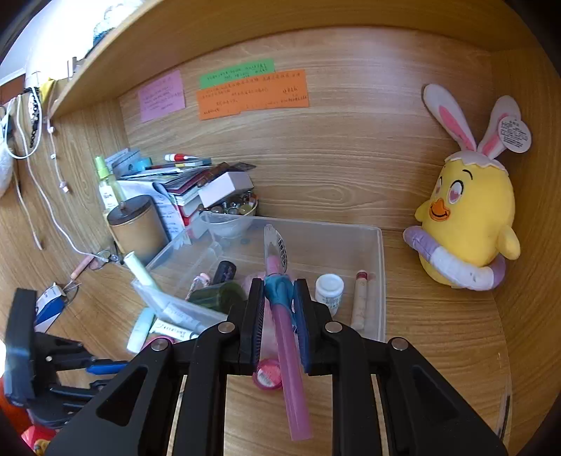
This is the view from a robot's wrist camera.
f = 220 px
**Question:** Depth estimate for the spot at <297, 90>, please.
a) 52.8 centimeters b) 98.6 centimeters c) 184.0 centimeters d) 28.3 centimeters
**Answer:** d

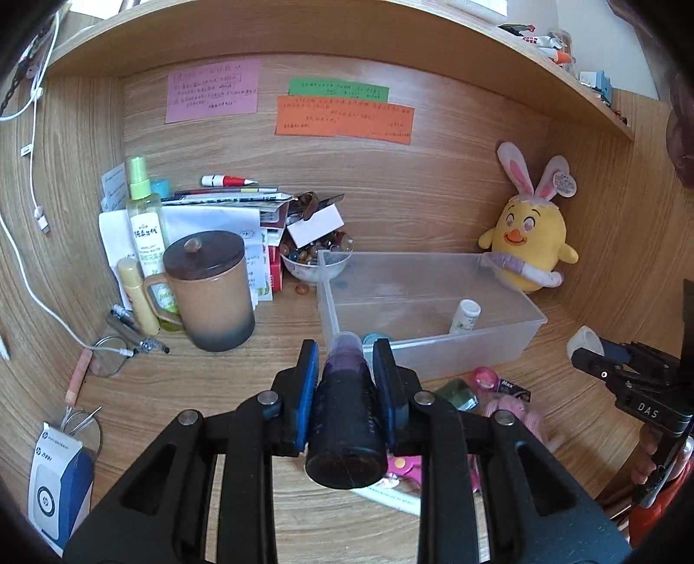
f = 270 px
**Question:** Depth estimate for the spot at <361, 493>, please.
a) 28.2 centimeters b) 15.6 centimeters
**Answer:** b

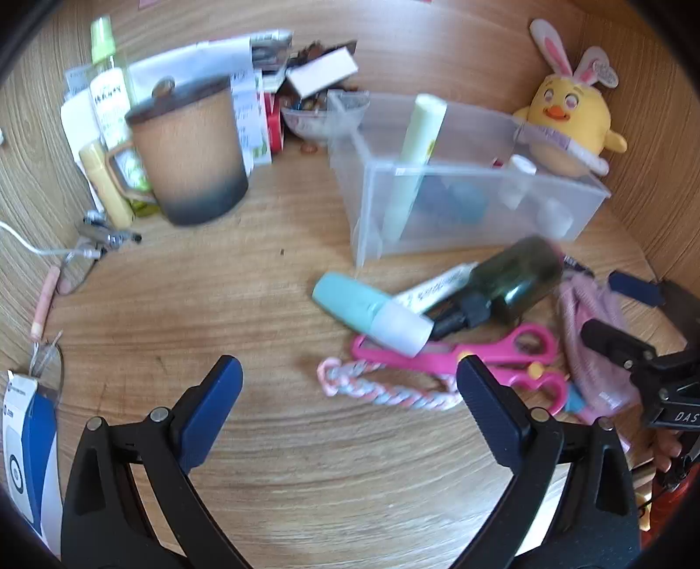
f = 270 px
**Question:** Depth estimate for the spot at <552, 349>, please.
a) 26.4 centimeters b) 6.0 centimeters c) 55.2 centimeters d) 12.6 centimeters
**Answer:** d

